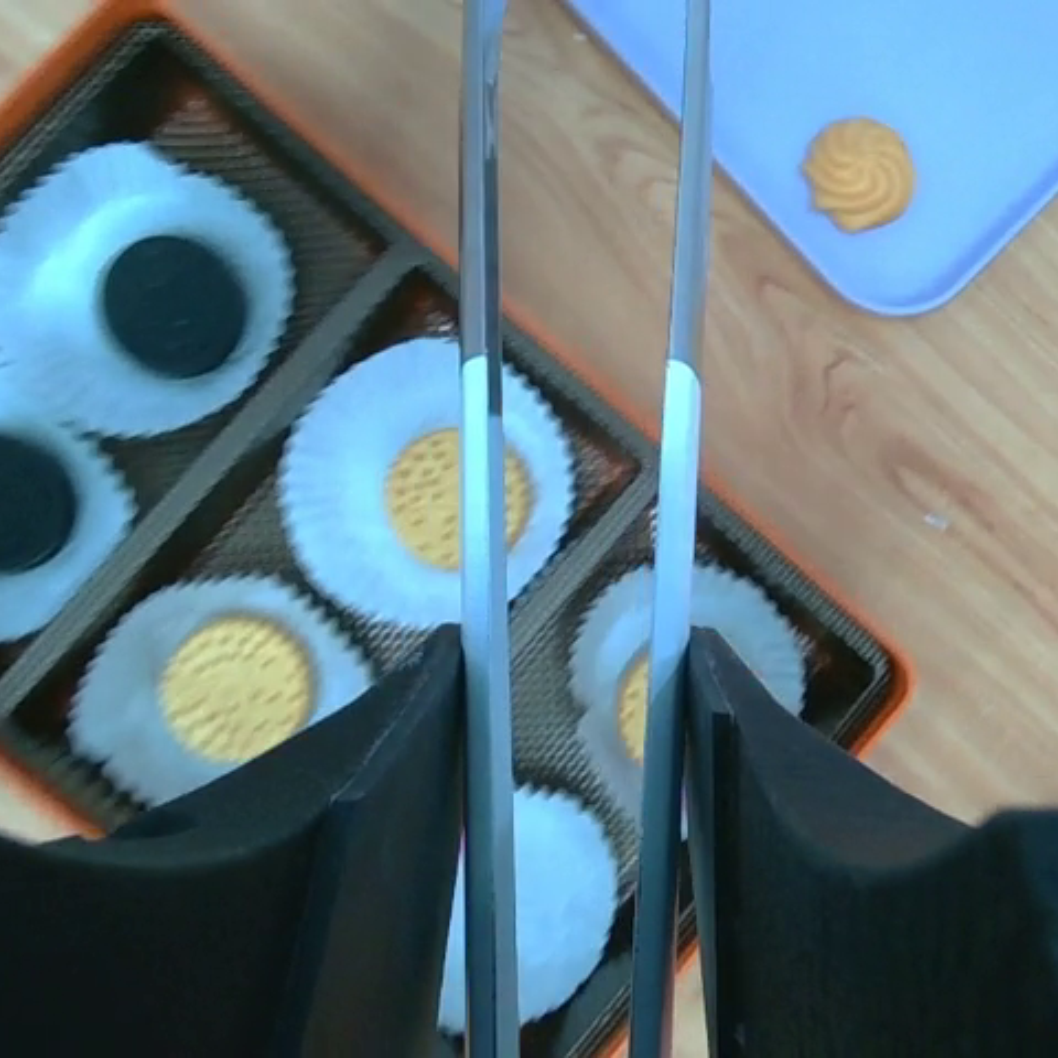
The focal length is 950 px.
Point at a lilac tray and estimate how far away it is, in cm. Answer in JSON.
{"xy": [1012, 82], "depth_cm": 36.1}
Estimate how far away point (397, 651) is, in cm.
32.1
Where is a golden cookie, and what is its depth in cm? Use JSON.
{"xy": [856, 166], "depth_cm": 34.4}
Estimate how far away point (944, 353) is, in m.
0.361
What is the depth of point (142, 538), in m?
0.283
